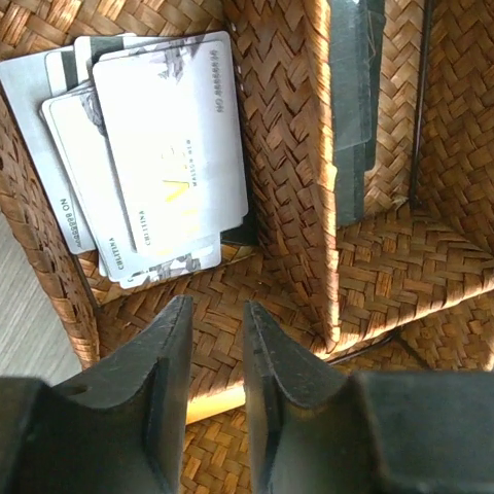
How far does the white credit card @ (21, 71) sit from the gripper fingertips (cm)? 11.2 centimetres
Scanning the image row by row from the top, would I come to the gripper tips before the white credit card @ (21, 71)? no
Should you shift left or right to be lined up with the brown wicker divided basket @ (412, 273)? right
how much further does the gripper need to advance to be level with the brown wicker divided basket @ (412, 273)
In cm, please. 4.6 centimetres
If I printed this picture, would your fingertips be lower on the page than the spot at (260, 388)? no
